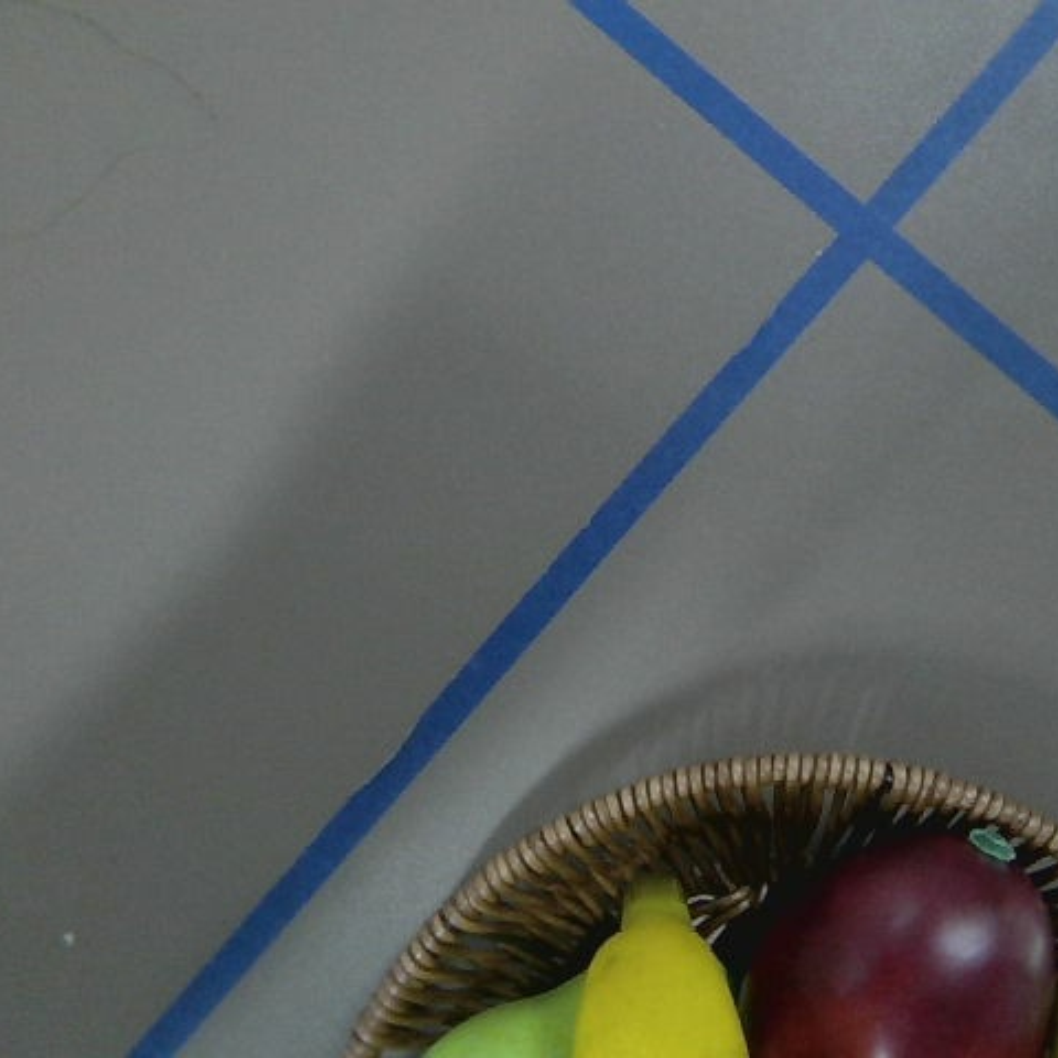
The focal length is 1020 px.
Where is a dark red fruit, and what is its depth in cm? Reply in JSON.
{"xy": [918, 953], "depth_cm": 21.0}
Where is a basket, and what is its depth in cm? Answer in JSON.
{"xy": [741, 827], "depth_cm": 25.5}
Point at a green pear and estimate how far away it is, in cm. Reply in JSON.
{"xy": [530, 1026], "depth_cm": 22.8}
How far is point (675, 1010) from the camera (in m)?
0.20
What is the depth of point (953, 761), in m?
0.28
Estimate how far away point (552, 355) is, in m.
0.28
